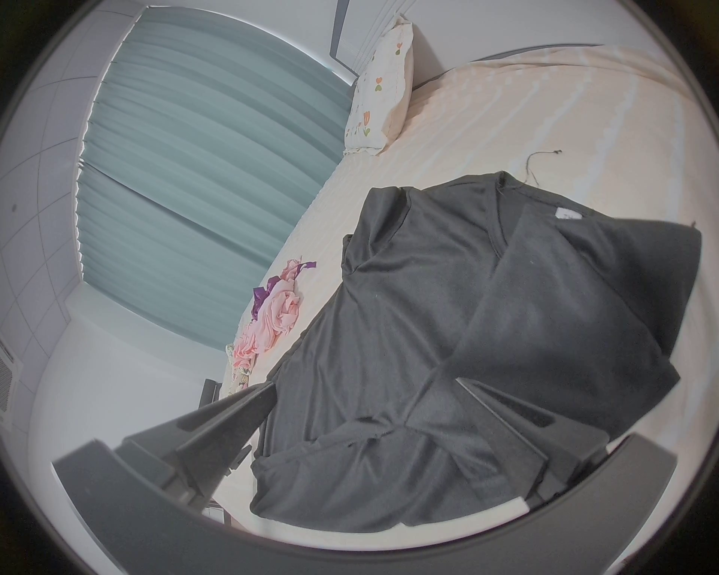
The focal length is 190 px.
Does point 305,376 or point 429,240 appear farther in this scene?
point 305,376

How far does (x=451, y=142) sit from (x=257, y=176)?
147.7 cm

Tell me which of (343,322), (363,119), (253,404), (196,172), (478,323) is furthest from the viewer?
(196,172)

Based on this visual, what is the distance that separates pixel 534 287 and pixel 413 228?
0.529 feet

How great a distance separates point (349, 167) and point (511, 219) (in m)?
0.740

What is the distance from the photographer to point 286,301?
1.488 feet

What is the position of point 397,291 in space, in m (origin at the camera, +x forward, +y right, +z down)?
(0.209, 0.043, 0.005)

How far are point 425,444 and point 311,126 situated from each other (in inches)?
65.63

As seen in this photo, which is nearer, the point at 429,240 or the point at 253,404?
the point at 253,404

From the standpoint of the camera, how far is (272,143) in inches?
44.44

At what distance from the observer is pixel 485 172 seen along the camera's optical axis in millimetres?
178

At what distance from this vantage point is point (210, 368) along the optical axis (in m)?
2.064

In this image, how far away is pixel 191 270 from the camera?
1510 millimetres

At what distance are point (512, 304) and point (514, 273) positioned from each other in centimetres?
2.2

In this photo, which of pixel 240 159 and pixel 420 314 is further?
pixel 240 159

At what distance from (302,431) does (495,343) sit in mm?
260

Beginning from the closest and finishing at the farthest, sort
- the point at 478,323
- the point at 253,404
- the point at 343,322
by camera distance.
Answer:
the point at 253,404
the point at 478,323
the point at 343,322

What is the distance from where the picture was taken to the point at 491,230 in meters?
0.145

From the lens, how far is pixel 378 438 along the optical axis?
0.465 feet

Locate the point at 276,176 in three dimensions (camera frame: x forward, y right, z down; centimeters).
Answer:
(128.2, -62.4, -83.8)

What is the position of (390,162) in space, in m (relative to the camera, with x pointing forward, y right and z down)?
(0.401, 0.074, -0.289)

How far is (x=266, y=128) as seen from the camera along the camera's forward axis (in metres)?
1.051

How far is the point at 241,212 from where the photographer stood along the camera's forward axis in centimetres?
137.4
